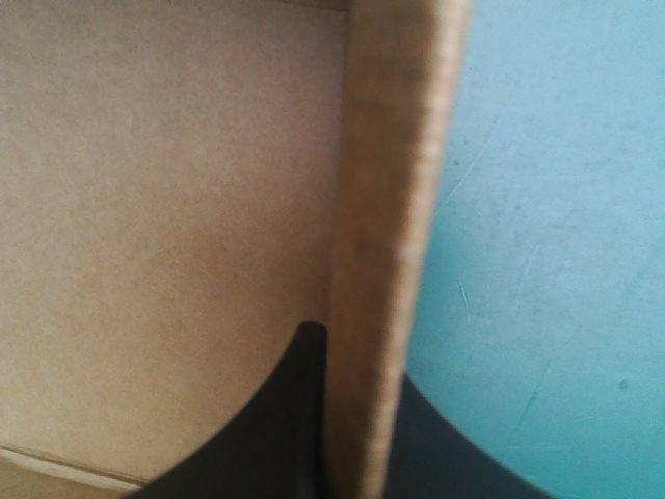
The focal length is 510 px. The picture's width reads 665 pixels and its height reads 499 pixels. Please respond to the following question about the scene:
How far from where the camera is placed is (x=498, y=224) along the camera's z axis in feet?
0.721

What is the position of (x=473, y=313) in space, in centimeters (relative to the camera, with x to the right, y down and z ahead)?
(6.2, 3.8, 22.4)

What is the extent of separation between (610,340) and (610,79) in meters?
0.108

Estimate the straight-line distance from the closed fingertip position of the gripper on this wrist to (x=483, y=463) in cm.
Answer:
5.7

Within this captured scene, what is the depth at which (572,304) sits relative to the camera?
0.218 m

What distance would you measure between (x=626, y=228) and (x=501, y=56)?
88mm

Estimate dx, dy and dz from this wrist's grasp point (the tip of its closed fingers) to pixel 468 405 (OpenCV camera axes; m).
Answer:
(0.059, 0.047, 0.105)

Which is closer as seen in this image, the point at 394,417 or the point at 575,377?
the point at 394,417

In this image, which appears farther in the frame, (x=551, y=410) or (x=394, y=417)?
(x=551, y=410)

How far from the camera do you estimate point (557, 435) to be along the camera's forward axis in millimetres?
223

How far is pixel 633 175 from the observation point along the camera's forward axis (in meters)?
0.212

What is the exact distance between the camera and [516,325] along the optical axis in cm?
22.2

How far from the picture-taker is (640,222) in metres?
0.212

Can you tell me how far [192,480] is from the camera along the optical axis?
6.2 centimetres

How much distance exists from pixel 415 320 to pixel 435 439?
0.155m

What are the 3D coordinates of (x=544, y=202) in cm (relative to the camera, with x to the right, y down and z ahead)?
(9.0, -1.0, 21.7)

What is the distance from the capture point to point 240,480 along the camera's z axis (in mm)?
62

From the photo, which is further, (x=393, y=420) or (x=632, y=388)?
(x=632, y=388)

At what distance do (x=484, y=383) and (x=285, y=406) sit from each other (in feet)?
0.545

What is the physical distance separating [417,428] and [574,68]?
0.187 metres

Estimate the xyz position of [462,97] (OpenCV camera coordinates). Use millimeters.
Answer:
(56, -54, 219)

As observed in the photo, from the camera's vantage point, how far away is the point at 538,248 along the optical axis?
0.218m

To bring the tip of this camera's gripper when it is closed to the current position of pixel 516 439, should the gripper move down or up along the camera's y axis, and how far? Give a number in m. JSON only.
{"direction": "down", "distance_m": 0.061}

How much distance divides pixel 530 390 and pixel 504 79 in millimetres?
133

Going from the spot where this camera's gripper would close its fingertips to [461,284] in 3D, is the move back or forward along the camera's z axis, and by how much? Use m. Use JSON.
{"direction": "forward", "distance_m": 0.101}
